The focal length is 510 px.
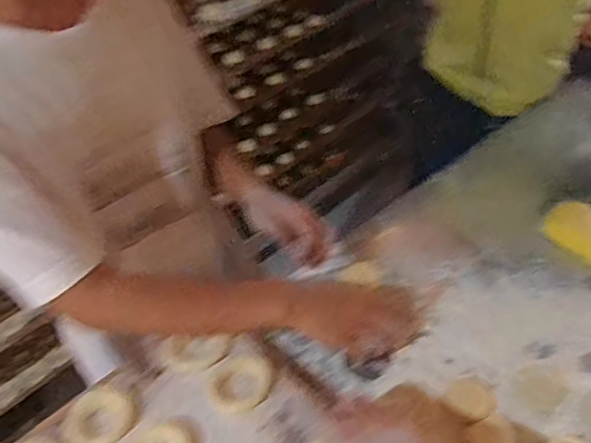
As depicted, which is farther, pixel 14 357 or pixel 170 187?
pixel 14 357

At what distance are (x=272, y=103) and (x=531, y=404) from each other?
4.580 ft

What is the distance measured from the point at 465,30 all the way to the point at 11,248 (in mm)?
934

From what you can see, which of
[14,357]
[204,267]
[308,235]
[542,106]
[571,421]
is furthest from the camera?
[14,357]

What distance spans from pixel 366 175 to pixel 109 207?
1153mm

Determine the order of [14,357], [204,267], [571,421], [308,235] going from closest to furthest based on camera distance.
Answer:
[571,421] → [308,235] → [204,267] → [14,357]

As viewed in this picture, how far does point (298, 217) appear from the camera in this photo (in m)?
0.749

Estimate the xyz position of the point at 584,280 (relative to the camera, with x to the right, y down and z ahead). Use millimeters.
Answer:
(440, 88, 712)

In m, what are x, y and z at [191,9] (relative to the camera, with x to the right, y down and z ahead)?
(-0.265, -0.560, 1.502)

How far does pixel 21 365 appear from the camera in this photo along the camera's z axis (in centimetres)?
159.3

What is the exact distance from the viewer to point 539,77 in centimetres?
101.9

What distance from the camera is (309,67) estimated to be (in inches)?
65.83

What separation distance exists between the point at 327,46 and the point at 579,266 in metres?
1.092

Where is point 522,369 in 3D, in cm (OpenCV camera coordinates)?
(30.4, 19.8, 63.1)

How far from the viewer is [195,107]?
0.828 metres

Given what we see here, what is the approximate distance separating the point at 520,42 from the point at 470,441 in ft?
2.615

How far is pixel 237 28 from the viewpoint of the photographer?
1.668m

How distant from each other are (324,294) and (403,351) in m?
0.146

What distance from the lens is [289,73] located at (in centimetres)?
171.8

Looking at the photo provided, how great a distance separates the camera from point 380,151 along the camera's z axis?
172.7 centimetres

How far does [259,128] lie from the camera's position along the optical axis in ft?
6.026

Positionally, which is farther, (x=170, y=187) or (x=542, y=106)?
(x=542, y=106)

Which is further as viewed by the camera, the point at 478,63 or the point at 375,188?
the point at 375,188
